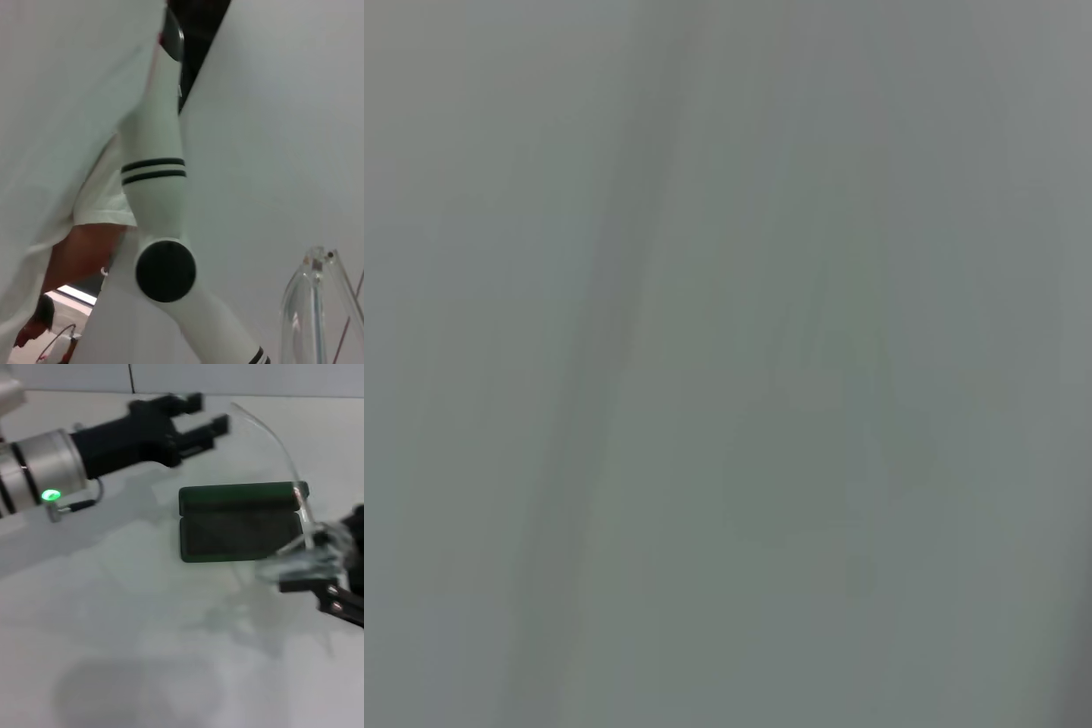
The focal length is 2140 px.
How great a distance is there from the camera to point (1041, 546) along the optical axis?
774 mm

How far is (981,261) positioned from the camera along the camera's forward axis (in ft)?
2.240

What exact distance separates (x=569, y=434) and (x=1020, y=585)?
303 mm

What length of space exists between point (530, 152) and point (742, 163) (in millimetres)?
89

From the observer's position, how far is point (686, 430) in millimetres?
549

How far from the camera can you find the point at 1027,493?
2.466 feet

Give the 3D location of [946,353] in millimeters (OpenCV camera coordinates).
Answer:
(68, -3, 673)

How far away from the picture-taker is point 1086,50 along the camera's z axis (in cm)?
72.0

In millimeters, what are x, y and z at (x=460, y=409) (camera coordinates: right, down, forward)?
(-58, 10, 466)

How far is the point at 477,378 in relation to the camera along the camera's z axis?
470 millimetres

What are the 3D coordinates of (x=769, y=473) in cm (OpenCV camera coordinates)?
(1.2, 3.0, 59.1)

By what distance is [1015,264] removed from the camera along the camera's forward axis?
708 millimetres

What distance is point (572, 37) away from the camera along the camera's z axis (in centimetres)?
47.8

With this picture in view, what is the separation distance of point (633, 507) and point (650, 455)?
14 mm

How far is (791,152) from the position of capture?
0.568 m

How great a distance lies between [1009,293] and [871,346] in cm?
9.4

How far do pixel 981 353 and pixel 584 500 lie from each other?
21.9 cm

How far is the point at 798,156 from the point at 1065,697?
13.07 inches
